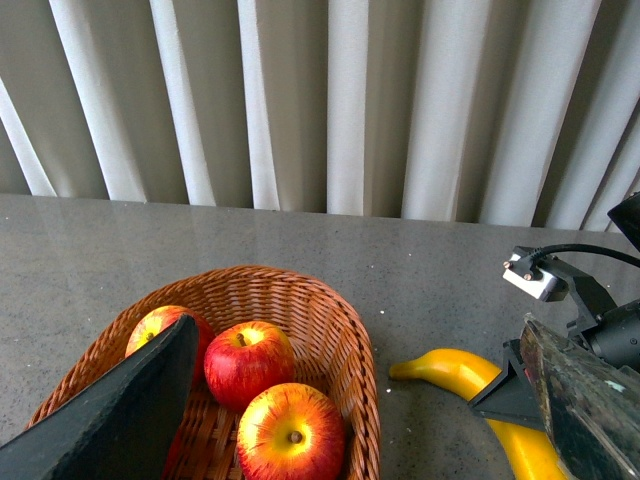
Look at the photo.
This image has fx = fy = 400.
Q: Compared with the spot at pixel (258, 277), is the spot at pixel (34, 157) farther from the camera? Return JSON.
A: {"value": true}
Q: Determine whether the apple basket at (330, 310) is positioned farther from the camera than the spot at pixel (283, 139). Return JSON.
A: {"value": false}
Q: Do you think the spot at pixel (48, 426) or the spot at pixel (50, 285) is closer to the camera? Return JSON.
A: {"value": "spot at pixel (48, 426)"}
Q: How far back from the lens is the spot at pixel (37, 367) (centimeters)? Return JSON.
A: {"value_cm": 40.6}
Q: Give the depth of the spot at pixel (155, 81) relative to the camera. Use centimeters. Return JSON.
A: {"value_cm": 64.5}
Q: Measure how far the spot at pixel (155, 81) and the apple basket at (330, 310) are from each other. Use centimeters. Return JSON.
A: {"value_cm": 50.5}
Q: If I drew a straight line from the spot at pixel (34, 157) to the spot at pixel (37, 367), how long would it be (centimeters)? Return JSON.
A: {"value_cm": 45.5}
